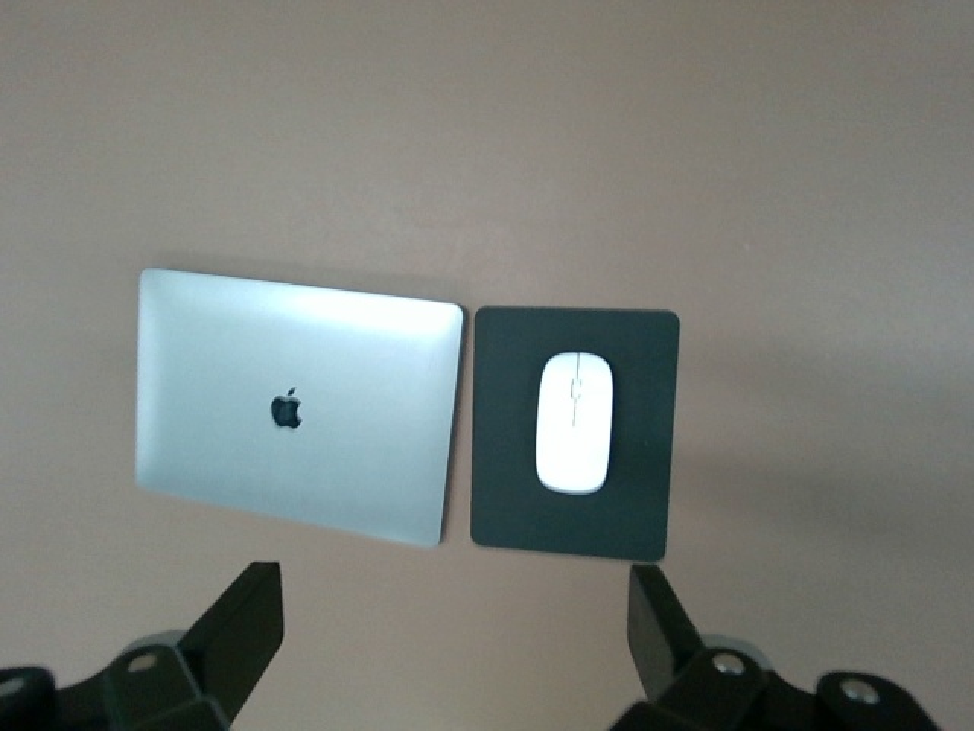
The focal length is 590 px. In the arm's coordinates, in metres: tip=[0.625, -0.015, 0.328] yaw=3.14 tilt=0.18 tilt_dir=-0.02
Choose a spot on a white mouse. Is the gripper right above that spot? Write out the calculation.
White mouse: at (574, 422)
Going straight down, the gripper lands at: (550, 415)
Offset right in the picture ≈ 0.019 m
Offset up in the picture ≈ -0.006 m
Picture right, in the arm's axes = (cos(yaw), sin(yaw)) = (cos(3.14), sin(3.14)) = (-1.000, 0.002)
Picture up, in the arm's axes = (-sin(yaw), cos(yaw)) = (-0.002, -1.000)
Move = offset right × picture right + offset up × picture up = 0.019 × (-1.000, 0.002) + (-0.006) × (-0.002, -1.000) = (-0.019, 0.006) m
Target = tip + move = (0.625, -0.015) + (-0.019, 0.006) = (0.606, -0.009) m
Length of the move = √((-0.019)² + 0.006²) = 0.01992 m
Lined up (within 0.02 m)? 0.01992 < 0.02, so yes
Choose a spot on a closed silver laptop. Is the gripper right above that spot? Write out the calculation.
Closed silver laptop: at (291, 402)
Going straight down, the gripper lands at: (550, 415)
Offset right in the picture ≈ -0.230 m
Offset up in the picture ≈ 0.008 m
Picture right, in the arm's axes = (cos(yaw), sin(yaw)) = (cos(3.14), sin(3.14)) = (-1.000, 0.002)
Picture up, in the arm's axes = (-sin(yaw), cos(yaw)) = (-0.002, -1.000)
Move = offset right × picture right + offset up × picture up = -0.230 × (-1.000, 0.002) + 0.008 × (-0.002, -1.000) = (0.230, -0.008) m
Target = tip + move = (0.625, -0.015) + (0.230, -0.008) = (0.855, -0.023) m
Length of the move = √(0.230² + (-0.008)²) = 0.230 m
Lined up (within 0.02 m)? 0.230 ≥ 0.02, so no
